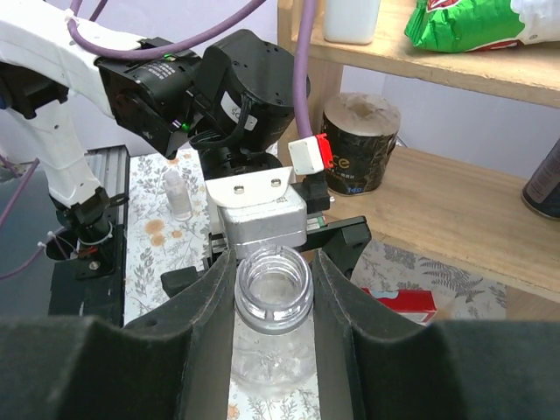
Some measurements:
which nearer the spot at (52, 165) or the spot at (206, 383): the spot at (206, 383)
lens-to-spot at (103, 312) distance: 58.9 cm
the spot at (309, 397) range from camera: 49.8 cm
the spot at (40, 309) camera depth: 59.2 cm
